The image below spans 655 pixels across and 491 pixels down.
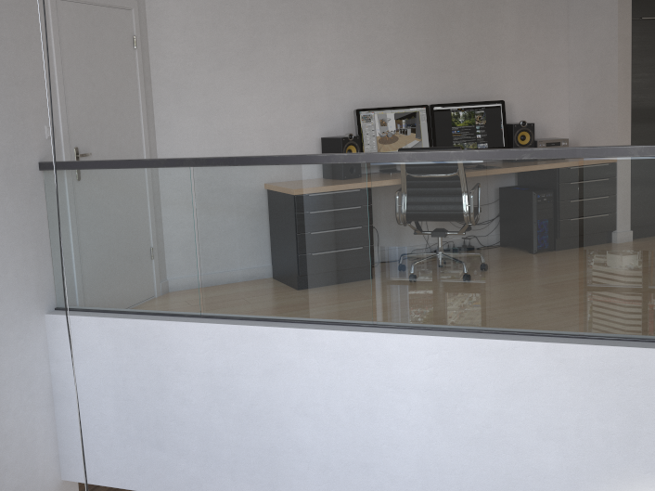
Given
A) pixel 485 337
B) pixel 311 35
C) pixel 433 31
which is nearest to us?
pixel 485 337

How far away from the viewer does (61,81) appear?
4.95 meters

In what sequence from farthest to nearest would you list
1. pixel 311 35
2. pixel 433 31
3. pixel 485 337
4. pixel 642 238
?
pixel 433 31, pixel 311 35, pixel 485 337, pixel 642 238

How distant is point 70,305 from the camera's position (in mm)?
4921

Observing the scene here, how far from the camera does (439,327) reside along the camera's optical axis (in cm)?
416

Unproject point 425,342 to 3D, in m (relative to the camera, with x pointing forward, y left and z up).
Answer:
(4.09, -0.48, -0.48)

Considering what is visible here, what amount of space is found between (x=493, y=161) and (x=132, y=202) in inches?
80.0

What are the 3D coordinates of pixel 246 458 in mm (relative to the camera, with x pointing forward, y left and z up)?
(4571, 450, -1179)

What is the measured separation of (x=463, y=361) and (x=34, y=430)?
8.38 ft

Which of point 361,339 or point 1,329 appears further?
point 1,329

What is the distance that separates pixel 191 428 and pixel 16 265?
4.45 ft

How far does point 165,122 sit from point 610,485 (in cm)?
384

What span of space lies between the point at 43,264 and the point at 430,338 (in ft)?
7.70

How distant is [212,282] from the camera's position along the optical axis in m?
4.56

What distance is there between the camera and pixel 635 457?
385cm

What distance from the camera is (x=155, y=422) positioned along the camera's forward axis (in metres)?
4.74

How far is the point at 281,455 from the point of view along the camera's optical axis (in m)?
4.49

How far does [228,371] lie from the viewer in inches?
178

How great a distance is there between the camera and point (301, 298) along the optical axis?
439 cm

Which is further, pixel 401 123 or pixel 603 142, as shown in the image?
pixel 603 142

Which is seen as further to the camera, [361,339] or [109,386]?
[109,386]

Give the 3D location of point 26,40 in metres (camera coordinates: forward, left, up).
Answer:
(4.66, 1.74, 1.18)

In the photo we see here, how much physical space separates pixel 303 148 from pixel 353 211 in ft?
7.88
